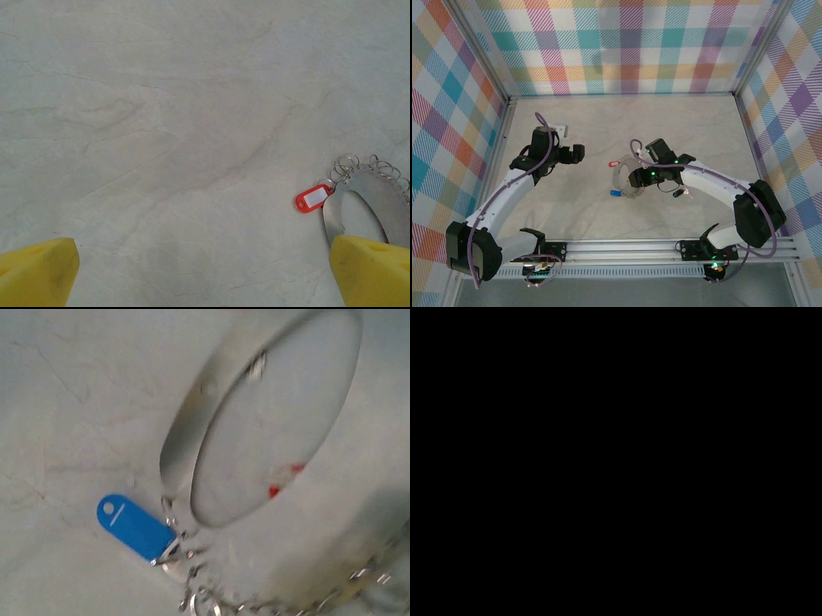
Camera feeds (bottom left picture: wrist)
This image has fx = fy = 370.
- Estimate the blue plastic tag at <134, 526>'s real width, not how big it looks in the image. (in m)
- 0.021 m
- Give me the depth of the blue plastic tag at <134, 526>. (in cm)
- 19.9 cm
